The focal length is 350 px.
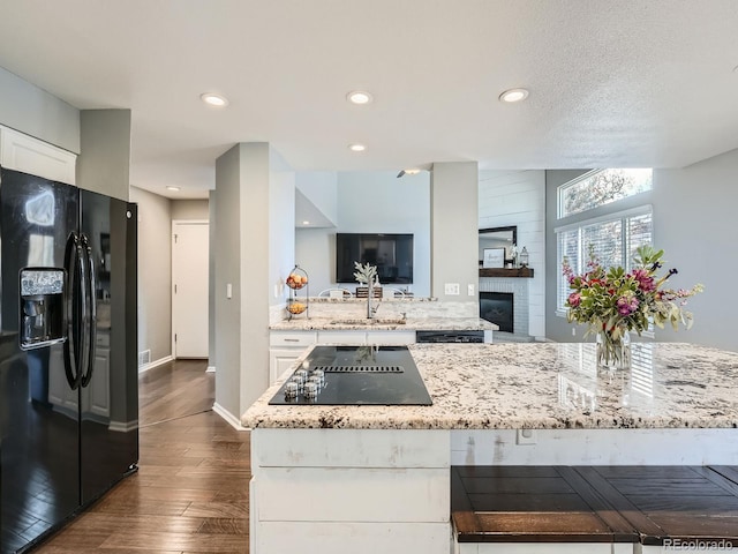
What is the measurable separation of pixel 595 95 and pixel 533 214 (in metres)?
4.99

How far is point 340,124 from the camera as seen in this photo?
2590 millimetres

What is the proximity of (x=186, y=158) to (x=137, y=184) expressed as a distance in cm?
137

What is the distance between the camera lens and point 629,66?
6.07 feet

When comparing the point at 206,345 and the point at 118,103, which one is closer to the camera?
the point at 118,103

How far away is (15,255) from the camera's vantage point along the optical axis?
5.11 ft

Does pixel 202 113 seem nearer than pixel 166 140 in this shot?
Yes

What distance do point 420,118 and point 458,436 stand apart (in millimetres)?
2089

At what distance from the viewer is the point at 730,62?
72.1 inches

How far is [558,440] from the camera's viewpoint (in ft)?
4.10

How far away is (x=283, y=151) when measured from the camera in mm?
3180

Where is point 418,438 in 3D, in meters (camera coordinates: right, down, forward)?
(0.13, 0.44, 0.96)

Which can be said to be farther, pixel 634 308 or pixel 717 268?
pixel 717 268

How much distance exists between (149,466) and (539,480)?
2.45 m

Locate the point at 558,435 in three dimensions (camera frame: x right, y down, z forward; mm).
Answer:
(670, 560, 1249)

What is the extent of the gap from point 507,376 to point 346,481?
2.31 ft

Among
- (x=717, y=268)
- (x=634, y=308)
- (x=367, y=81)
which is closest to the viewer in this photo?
(x=634, y=308)

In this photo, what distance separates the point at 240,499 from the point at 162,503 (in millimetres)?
438

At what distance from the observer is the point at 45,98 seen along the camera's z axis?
84.7 inches

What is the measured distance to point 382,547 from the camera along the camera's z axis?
3.16ft

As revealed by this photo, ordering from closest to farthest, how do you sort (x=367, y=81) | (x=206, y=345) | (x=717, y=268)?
(x=367, y=81)
(x=717, y=268)
(x=206, y=345)

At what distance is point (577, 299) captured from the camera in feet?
4.72

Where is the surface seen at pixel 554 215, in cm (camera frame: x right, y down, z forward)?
(341, -114, 652)
